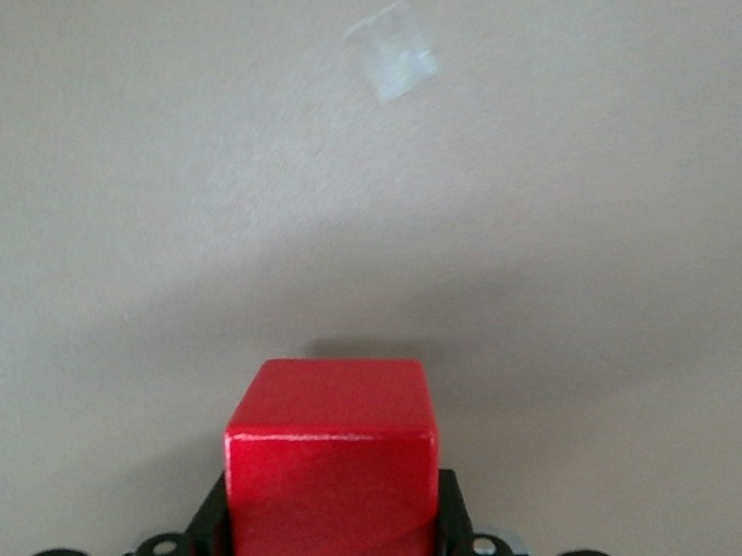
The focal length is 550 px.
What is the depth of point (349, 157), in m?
0.21
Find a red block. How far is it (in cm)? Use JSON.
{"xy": [331, 439], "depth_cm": 12.5}
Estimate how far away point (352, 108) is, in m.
0.21
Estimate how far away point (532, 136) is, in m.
0.21
